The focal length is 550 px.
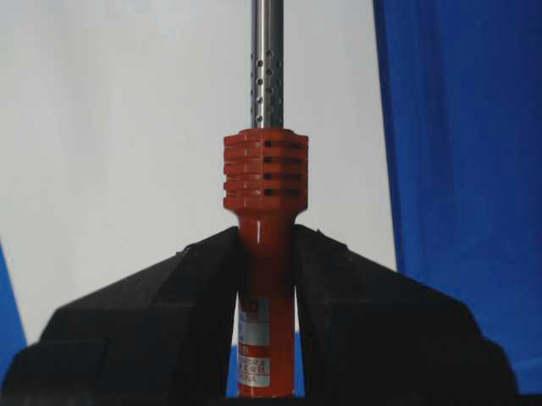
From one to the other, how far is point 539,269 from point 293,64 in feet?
0.69

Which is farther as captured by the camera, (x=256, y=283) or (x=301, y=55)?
(x=301, y=55)

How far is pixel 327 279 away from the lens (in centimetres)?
9.9

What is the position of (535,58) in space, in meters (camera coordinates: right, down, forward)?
(0.160, -0.091, 0.329)

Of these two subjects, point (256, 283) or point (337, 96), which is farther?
point (337, 96)

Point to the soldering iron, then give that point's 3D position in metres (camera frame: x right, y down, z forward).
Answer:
(264,254), at (-0.001, 0.012, 0.151)

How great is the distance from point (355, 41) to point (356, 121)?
0.146ft

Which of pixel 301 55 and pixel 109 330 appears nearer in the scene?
pixel 109 330

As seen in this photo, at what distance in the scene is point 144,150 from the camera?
30.3 cm

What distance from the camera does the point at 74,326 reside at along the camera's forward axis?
0.256 feet

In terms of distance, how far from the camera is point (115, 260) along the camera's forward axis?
31.5 cm

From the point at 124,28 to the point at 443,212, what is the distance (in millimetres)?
215

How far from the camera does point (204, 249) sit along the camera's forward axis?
0.12 metres

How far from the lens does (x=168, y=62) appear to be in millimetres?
295

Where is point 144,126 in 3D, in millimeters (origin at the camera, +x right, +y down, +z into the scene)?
(-67, -46, 301)

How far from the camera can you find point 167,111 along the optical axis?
0.988ft

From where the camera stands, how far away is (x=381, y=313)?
0.269ft

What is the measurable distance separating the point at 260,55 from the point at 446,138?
0.685 ft
